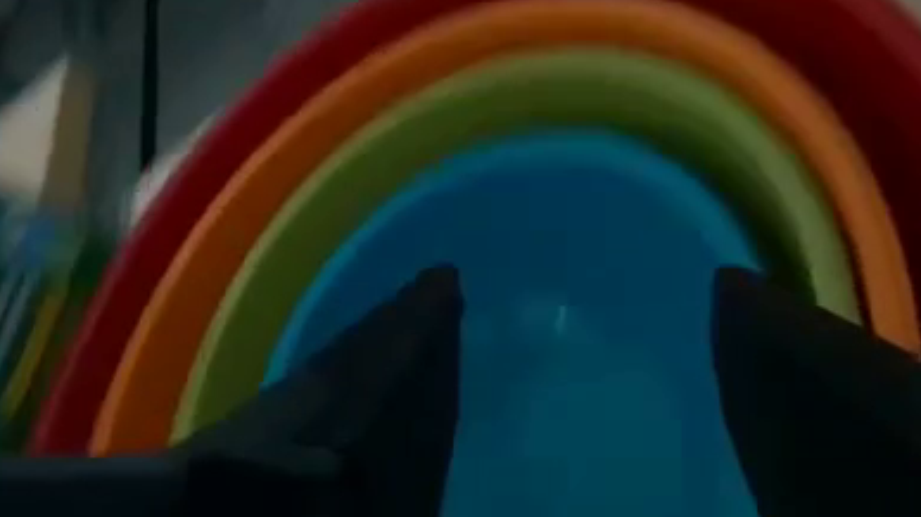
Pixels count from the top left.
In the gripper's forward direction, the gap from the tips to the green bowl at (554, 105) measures 10 cm.
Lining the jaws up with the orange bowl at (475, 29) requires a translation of 3 cm to the left and 2 cm up.
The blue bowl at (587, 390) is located 10 cm from the end effector's fingertips.
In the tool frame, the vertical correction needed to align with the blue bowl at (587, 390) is 7 cm down.
